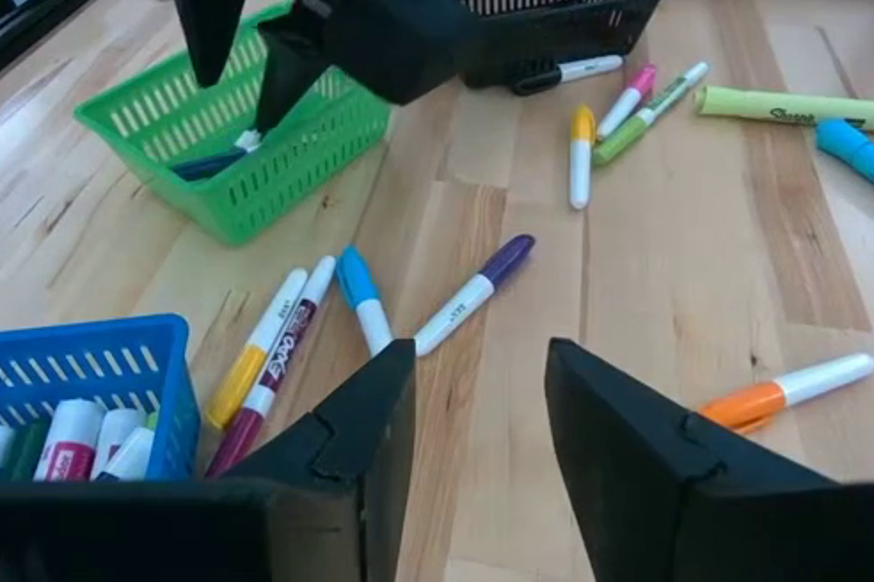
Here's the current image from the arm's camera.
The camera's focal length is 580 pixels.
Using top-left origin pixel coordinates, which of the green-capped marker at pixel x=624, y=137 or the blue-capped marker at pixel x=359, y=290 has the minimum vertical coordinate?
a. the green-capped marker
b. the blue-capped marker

a

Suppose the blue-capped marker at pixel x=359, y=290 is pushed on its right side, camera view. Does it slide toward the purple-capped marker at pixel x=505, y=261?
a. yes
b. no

b

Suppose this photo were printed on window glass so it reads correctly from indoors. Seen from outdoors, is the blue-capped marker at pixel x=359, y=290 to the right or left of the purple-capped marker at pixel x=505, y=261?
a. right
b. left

a

